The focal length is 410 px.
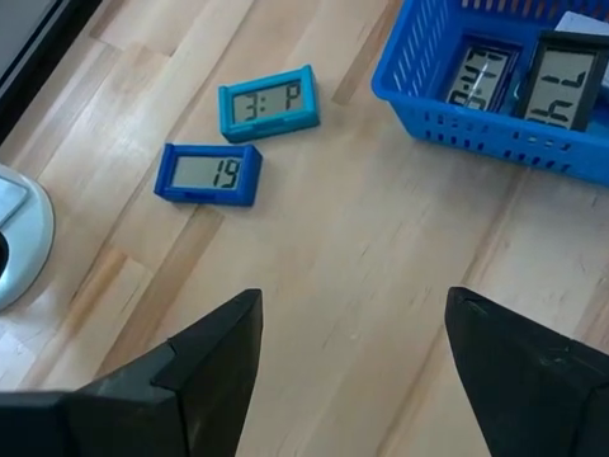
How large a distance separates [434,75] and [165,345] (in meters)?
0.222

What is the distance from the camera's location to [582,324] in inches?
7.53

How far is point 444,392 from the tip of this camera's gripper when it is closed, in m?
0.123

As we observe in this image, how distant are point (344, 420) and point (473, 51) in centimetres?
21.5

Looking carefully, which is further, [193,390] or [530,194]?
[530,194]

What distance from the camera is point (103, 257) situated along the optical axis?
0.276m

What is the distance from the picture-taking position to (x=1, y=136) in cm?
32.9

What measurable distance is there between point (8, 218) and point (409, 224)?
26.9cm

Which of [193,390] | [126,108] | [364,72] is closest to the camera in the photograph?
[193,390]

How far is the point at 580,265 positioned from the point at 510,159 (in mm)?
64

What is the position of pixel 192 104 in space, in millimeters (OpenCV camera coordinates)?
(-79, -87, 291)

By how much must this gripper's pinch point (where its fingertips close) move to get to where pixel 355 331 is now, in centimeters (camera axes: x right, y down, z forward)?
(1.4, 3.5, 11.0)

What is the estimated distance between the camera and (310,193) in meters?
0.249

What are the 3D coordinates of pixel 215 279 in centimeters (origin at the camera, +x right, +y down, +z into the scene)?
(-5.4, 3.1, 25.0)

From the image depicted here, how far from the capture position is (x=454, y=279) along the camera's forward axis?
21.3 cm

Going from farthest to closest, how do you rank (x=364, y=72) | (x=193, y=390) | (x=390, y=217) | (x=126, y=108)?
(x=126, y=108) → (x=364, y=72) → (x=390, y=217) → (x=193, y=390)

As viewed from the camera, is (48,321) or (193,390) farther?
(48,321)

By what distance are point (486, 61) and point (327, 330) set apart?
17.4 cm

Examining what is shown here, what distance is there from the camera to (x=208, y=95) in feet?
0.951

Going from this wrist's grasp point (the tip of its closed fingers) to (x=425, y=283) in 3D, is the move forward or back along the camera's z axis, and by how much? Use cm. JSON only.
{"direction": "forward", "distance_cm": 10.7}

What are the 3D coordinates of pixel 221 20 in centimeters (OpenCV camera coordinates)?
(-6.1, -15.3, 30.6)

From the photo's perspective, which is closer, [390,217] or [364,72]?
[390,217]

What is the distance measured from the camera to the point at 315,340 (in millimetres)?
224

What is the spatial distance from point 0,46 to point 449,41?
0.352 meters

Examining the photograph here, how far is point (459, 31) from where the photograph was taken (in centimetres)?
24.3

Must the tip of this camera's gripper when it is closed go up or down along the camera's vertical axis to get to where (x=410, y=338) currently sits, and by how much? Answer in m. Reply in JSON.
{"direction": "down", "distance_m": 0.037}

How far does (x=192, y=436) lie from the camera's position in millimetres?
62
